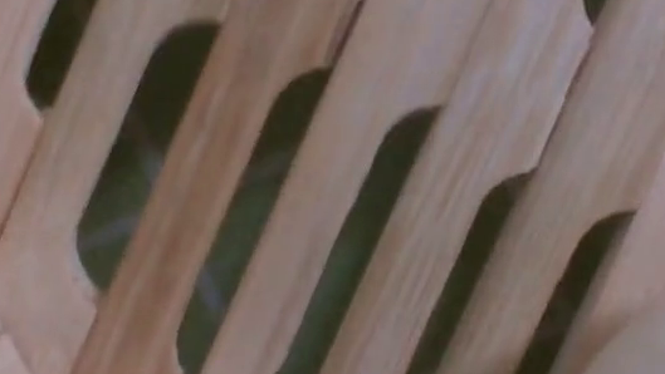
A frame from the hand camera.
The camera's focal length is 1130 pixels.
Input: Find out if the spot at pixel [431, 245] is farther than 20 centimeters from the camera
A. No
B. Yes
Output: A
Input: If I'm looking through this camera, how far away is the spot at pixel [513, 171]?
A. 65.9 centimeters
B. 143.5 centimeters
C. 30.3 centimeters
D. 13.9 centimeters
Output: D
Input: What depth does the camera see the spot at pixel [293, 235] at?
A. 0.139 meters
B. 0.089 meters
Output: A
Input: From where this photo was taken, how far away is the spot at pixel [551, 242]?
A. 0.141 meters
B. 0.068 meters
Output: A
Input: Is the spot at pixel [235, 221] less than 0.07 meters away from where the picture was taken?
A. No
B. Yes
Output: A
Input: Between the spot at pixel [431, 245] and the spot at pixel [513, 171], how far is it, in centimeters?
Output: 1.4 centimeters
